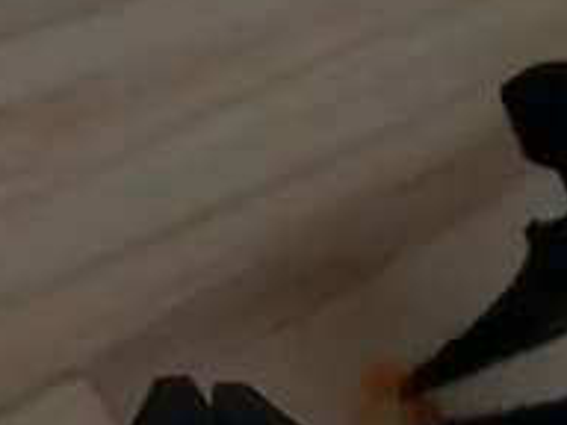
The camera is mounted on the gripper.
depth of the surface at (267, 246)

14.2 inches

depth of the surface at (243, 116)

15.1 inches

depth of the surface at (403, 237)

15.8 inches

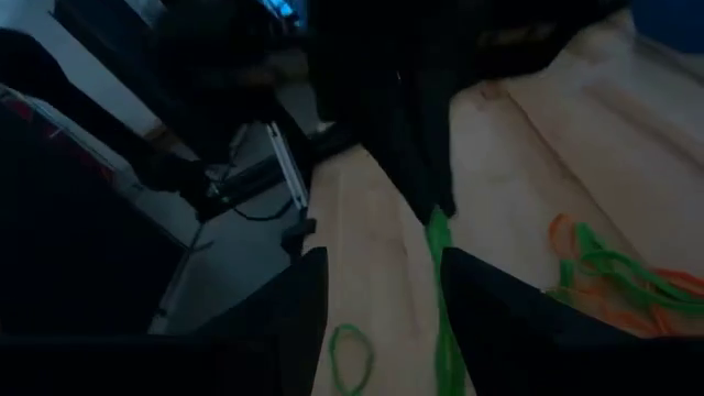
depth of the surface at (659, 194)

11.5 inches

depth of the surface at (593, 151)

14.0 inches

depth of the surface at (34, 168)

74.2 inches

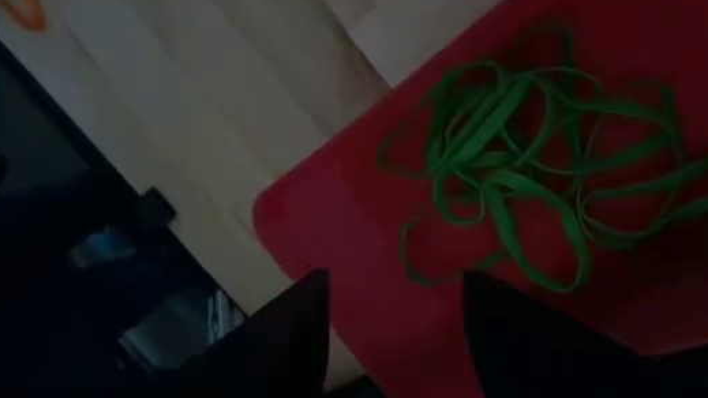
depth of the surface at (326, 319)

3.7 inches

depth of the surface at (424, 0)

7.5 inches

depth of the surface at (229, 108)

9.9 inches

